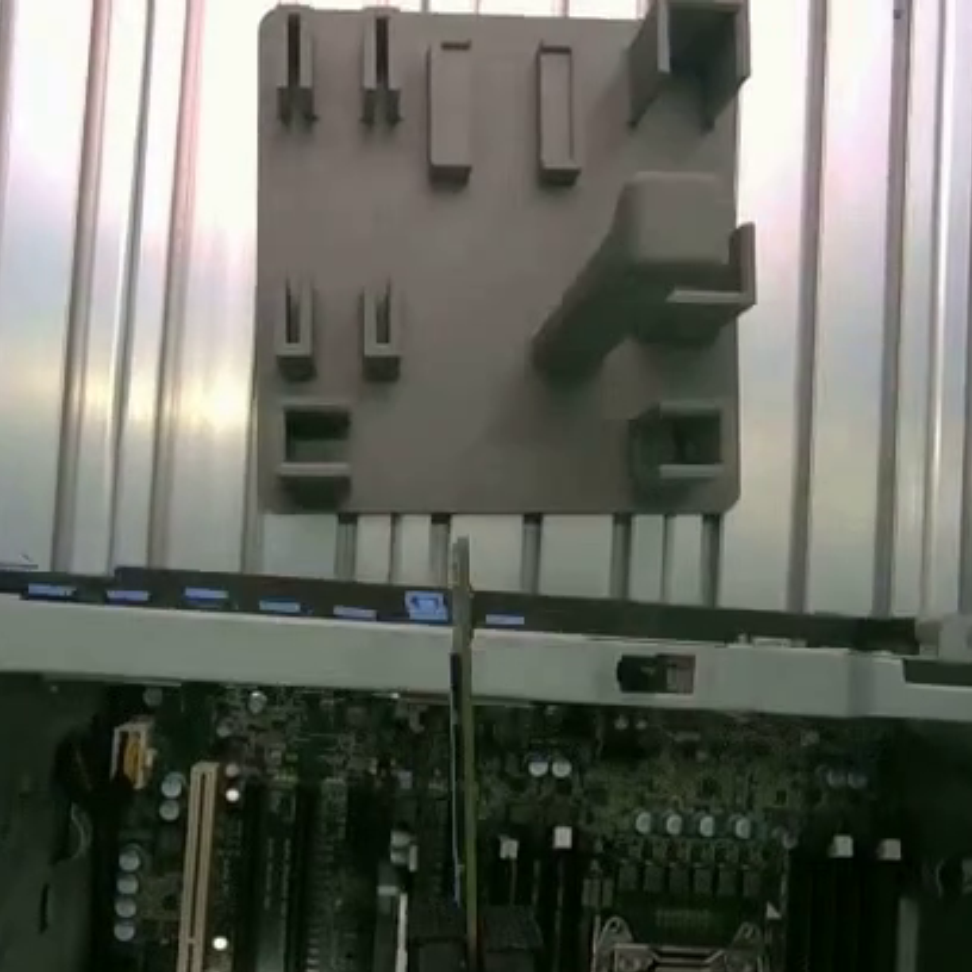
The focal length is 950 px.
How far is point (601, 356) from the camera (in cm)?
38.3
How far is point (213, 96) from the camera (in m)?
0.406
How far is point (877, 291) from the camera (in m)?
0.420
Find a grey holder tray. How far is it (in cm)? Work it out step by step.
Position in the image: (508, 251)
Opposite edges: (259, 261), (752, 255)
Size in pixels = sqrt((752 - 259)**2 + (261 - 255)**2) = 493 px
True size ~ 20.1 cm
Distance = focal length * true size / size in pixels = 950 * 20.1 / 493 = 38.7 cm
